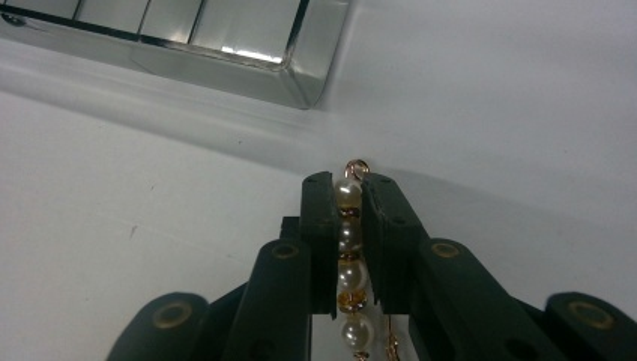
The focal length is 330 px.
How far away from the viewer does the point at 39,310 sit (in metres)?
0.133

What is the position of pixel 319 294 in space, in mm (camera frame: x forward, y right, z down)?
(77, 0, 27)

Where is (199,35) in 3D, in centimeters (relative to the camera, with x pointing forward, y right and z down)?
(13.3, -4.9, -5.9)

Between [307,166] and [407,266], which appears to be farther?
[307,166]

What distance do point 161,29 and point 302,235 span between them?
0.380ft

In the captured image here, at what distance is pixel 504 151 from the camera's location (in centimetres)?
11.1

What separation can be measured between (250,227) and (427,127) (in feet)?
0.244

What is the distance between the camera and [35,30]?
10.6cm

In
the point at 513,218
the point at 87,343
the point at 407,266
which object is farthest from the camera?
the point at 87,343

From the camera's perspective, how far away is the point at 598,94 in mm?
107

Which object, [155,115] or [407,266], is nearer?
[407,266]

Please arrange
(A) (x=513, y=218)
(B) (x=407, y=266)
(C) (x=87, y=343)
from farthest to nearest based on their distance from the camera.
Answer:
(C) (x=87, y=343)
(A) (x=513, y=218)
(B) (x=407, y=266)

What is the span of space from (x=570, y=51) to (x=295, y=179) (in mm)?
105

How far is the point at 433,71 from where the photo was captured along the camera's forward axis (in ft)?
0.385

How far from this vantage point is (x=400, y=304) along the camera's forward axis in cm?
7.7

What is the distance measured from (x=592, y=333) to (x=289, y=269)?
0.169ft

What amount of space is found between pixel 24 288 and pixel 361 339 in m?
0.142

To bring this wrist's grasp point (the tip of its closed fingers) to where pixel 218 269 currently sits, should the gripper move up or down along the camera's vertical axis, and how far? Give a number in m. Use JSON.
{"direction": "down", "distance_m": 0.027}

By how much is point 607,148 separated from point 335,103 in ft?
0.298

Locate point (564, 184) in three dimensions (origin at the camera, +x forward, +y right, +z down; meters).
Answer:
(0.106, 0.081, 0.001)

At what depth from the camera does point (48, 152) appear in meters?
0.142

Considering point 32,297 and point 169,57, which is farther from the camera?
point 32,297

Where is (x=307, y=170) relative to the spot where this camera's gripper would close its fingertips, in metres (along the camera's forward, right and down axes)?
(0.009, -0.013, -0.010)

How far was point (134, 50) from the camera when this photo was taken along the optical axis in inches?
3.79

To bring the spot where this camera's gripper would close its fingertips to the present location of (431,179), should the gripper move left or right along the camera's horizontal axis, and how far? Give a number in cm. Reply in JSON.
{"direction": "right", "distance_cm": 3.1}

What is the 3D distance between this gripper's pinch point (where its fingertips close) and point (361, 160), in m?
0.016

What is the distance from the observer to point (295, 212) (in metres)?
0.119
